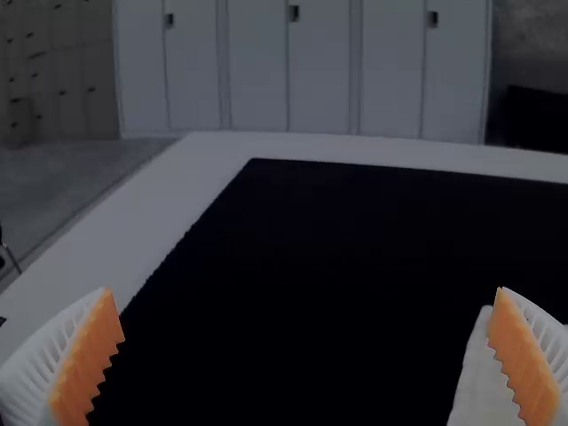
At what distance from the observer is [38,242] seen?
222.3 centimetres

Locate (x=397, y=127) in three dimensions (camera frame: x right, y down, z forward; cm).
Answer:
(64.0, -69.2, 349.2)

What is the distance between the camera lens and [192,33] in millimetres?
3387

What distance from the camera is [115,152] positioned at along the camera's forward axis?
3.657 metres

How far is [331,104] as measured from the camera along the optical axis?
11.468ft

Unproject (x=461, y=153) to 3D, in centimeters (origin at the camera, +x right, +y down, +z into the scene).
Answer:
(33.0, -15.0, 101.5)

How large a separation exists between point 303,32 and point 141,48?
1326mm

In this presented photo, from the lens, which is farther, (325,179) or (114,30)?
(114,30)

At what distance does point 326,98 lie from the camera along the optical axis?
11.429 feet

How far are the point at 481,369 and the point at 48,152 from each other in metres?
4.277

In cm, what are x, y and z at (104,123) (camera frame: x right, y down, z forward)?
(-179.6, -85.6, 385.8)

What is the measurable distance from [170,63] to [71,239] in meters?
3.273

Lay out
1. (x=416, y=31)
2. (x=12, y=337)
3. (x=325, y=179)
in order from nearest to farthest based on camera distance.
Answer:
(x=12, y=337) → (x=325, y=179) → (x=416, y=31)

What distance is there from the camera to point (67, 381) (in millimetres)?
88

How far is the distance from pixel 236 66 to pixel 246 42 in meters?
0.205

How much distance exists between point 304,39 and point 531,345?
3462 mm

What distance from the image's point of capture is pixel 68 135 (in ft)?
13.002

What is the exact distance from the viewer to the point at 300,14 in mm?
3206

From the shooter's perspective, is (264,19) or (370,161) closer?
(370,161)

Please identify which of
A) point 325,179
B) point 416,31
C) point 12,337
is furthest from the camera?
point 416,31

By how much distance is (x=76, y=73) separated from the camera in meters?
3.673

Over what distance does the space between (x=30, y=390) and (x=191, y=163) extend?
862 mm

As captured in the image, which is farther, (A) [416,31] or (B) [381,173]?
(A) [416,31]
